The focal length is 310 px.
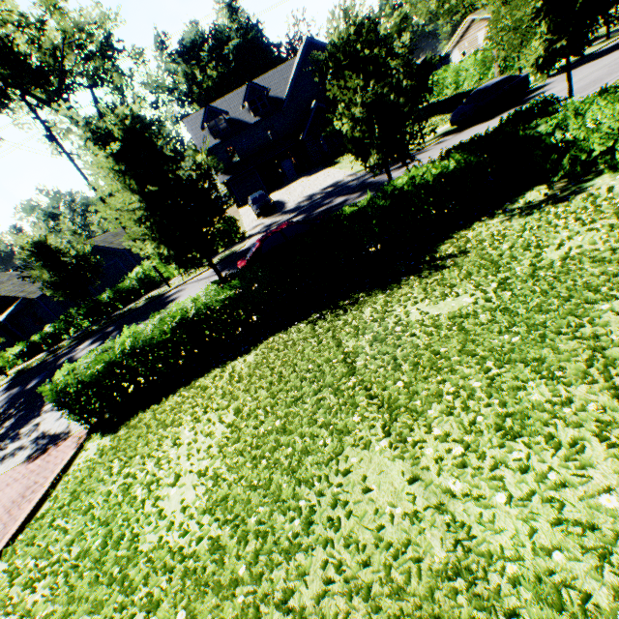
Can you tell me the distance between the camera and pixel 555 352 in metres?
3.40

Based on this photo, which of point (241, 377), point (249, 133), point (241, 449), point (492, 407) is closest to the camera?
point (492, 407)

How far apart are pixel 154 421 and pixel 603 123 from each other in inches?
452

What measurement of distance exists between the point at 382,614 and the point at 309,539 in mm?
965

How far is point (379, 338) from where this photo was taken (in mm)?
5336

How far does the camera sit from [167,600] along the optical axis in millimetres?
3082

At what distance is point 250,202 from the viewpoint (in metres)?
27.1

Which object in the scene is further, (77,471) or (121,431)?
(121,431)

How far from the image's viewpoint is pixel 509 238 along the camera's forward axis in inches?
248

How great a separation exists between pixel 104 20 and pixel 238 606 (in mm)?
25126

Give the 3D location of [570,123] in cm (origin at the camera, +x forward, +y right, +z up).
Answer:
(684, 576, 412)

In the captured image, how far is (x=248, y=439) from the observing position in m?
4.64

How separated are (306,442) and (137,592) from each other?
2376 millimetres

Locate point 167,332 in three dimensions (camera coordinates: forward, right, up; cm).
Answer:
(827, -379, -61)

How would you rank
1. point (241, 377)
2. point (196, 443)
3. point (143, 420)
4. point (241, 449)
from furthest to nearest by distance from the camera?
point (143, 420)
point (241, 377)
point (196, 443)
point (241, 449)

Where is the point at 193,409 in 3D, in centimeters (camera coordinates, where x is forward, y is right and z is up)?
(674, -252, -218)

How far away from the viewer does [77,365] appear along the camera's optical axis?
893 cm

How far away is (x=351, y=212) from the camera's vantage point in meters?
9.11

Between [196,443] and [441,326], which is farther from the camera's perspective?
[196,443]

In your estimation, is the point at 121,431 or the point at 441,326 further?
the point at 121,431

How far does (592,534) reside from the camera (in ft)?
6.42

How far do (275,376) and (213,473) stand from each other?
7.09 ft

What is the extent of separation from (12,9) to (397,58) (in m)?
20.8
